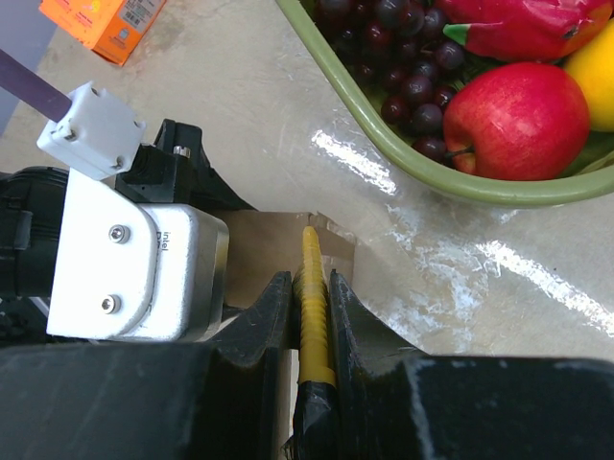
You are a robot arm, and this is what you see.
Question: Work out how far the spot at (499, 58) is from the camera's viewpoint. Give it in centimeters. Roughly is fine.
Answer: about 24 centimeters

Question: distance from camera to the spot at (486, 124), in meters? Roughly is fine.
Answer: about 0.21 meters

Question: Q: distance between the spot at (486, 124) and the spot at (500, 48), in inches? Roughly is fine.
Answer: about 2 inches

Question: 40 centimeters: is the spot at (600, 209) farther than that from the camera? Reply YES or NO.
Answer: NO

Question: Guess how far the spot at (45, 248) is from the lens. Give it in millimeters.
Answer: about 160 millimeters

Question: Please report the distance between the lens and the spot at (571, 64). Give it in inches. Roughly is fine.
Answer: about 9 inches

